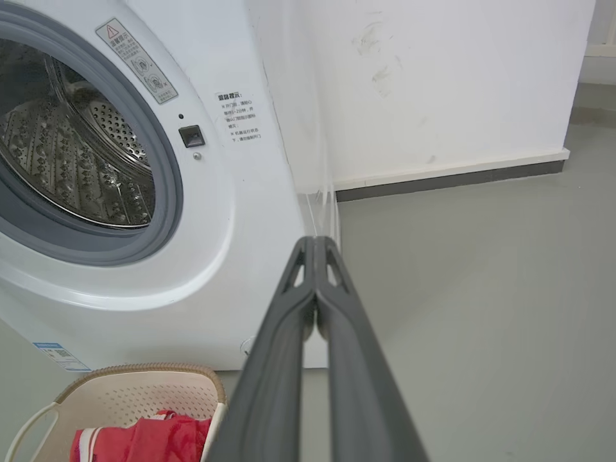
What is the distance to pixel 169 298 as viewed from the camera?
0.495 metres

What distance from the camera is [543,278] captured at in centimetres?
66.9

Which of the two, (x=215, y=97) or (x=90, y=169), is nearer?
(x=215, y=97)

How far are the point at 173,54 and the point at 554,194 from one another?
3.289ft

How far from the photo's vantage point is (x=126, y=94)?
31.8 cm

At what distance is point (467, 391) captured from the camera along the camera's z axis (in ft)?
1.742

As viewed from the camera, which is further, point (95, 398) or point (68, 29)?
point (95, 398)

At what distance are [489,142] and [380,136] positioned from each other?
12.21 inches

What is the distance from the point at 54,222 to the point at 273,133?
0.429 m

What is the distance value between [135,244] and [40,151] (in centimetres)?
34.7

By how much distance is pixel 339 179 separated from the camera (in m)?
1.026

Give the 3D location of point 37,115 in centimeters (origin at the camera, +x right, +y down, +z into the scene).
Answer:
(-51.4, -22.0, 58.5)

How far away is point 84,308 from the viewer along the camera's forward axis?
52.3 cm

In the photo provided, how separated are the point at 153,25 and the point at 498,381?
2.238 ft

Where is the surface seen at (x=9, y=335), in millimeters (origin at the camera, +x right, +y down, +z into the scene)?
(-842, 294, 867)

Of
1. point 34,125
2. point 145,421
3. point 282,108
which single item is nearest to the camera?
point 282,108

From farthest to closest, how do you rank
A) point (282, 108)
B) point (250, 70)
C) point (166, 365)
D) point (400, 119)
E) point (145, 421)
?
point (400, 119) → point (166, 365) → point (145, 421) → point (282, 108) → point (250, 70)

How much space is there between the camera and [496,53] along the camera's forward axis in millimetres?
759

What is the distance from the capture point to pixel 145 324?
536 mm

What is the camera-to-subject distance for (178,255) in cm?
45.8

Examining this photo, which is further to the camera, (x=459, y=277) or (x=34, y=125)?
(x=459, y=277)

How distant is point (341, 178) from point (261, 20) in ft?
2.463

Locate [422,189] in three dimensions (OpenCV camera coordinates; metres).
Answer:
(0.366, -0.133, 1.010)
